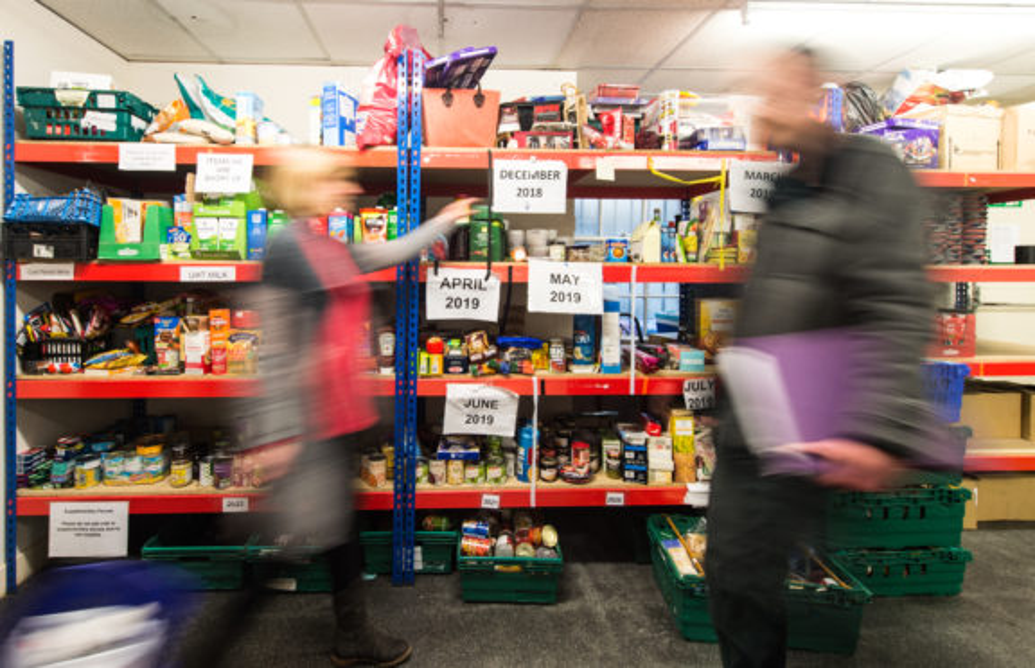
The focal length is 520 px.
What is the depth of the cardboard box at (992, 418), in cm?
292.6
